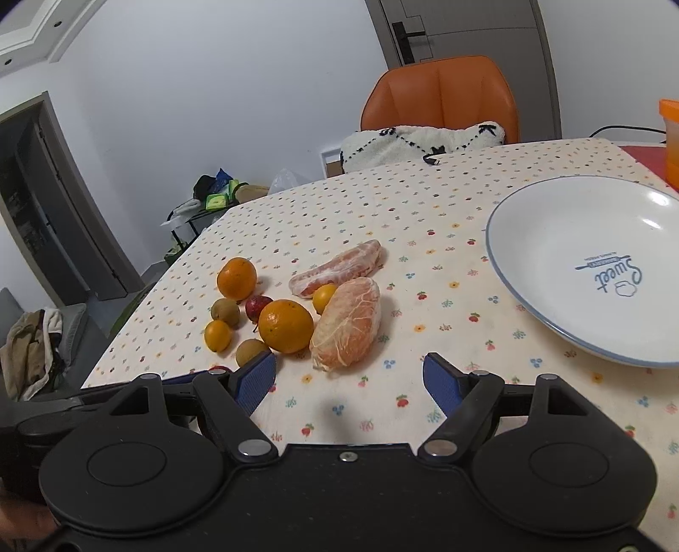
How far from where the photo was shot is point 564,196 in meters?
0.220

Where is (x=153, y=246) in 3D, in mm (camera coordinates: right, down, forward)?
(-1659, -292, 2318)

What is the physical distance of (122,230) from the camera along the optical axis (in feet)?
7.140

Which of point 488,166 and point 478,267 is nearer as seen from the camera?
point 478,267

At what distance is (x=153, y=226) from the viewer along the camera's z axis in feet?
7.164

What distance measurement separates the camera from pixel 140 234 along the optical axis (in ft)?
7.428

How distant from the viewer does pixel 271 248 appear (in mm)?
368

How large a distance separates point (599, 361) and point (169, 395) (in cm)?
20.1

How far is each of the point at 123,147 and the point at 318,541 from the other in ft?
8.654

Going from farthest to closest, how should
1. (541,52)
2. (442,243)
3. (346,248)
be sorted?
(541,52), (346,248), (442,243)

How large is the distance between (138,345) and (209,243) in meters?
0.210

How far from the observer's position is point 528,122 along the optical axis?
1331 millimetres

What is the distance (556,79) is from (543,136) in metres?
0.349

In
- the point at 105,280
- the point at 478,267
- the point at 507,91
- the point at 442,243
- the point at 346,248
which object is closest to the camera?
the point at 478,267

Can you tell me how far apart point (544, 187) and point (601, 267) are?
0.087m

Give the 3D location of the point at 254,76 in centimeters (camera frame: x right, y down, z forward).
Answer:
(-52.1, -112.7, 143.0)

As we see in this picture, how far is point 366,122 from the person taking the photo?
2.816 ft

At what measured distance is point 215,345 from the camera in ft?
0.778

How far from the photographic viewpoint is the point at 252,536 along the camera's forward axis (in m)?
0.034

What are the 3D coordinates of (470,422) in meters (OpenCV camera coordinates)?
(0.028, 0.033, 0.065)

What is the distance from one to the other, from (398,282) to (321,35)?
5.295ft

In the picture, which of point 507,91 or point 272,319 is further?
point 507,91

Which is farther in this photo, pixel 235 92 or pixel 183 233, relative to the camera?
pixel 183 233
